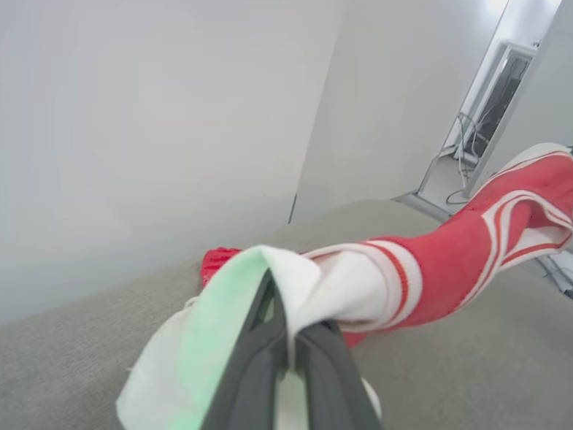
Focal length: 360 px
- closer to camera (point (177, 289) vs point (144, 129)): Point (177, 289)
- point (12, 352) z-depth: 11.6 in
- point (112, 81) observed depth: 15.6 in
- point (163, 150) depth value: 18.9 in
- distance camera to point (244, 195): 25.0 in
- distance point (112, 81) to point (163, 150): 4.3 in
